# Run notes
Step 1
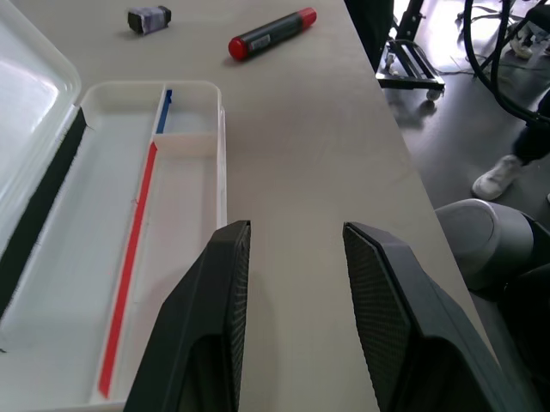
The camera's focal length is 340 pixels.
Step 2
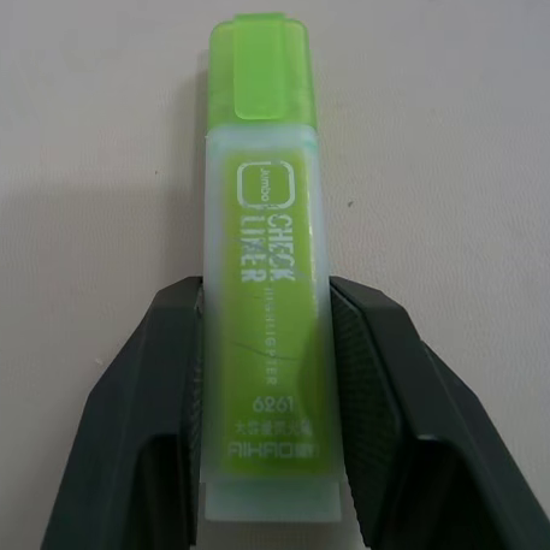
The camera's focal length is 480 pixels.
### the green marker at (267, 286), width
Approximately 24 millimetres.

